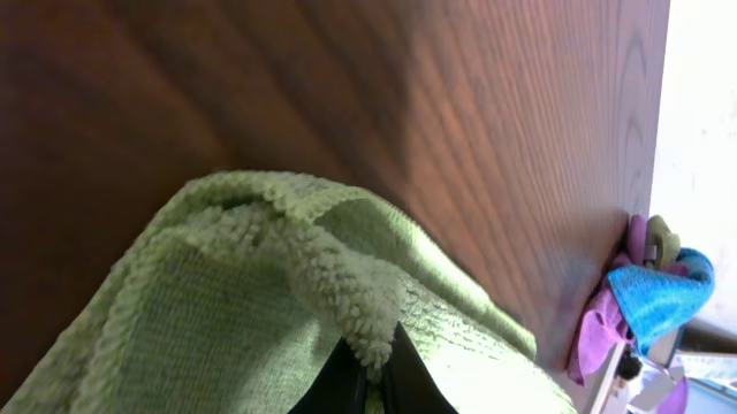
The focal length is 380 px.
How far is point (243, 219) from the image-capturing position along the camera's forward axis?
79 millimetres

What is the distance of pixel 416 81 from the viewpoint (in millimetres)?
118

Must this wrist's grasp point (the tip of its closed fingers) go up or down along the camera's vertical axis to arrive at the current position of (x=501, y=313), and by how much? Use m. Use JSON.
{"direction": "down", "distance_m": 0.031}

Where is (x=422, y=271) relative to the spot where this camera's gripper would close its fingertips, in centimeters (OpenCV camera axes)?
(2.0, -0.9, 4.6)

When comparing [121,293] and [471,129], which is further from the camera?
[471,129]

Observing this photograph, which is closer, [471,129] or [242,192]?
[242,192]

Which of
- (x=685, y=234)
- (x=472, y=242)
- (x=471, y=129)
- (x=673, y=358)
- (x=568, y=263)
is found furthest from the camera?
(x=673, y=358)

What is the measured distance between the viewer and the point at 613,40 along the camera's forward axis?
254 millimetres

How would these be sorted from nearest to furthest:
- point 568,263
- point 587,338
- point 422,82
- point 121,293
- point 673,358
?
point 121,293 < point 422,82 < point 568,263 < point 587,338 < point 673,358

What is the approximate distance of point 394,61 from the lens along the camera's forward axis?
0.359 feet

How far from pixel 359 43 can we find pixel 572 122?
0.631 feet

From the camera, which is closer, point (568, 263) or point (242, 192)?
point (242, 192)

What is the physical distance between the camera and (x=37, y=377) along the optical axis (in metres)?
0.065

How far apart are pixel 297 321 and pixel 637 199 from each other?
23.97 inches

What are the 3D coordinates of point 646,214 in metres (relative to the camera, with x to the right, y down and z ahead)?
(0.506, 0.012, 0.682)

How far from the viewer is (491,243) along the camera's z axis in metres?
0.197

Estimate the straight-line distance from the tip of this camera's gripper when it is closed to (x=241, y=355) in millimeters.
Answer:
31

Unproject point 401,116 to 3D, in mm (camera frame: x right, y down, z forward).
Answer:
(9, -29, 118)

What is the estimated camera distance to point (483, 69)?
14.4 centimetres

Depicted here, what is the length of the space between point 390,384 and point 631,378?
1.450m

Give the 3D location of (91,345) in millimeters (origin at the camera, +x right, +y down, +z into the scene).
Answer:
(-52, 26, 68)

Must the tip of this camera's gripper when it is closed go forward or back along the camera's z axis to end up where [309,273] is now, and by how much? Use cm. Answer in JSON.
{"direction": "back", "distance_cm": 1.7}

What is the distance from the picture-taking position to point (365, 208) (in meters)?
0.107

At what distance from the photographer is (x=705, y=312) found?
3.592ft

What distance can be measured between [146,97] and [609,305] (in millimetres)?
545

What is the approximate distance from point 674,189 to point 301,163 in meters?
0.748
